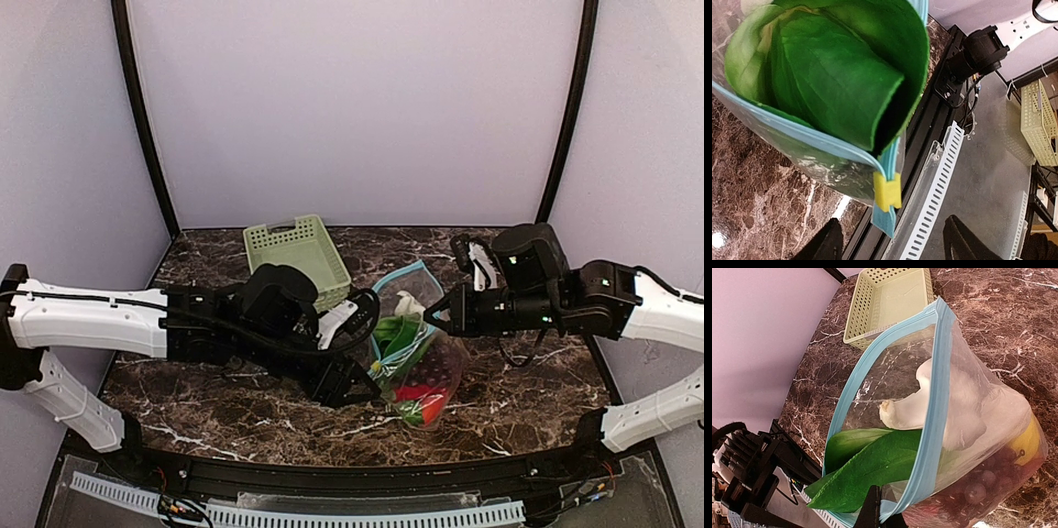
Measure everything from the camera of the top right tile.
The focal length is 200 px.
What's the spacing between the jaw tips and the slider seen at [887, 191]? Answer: That's about 37 mm.
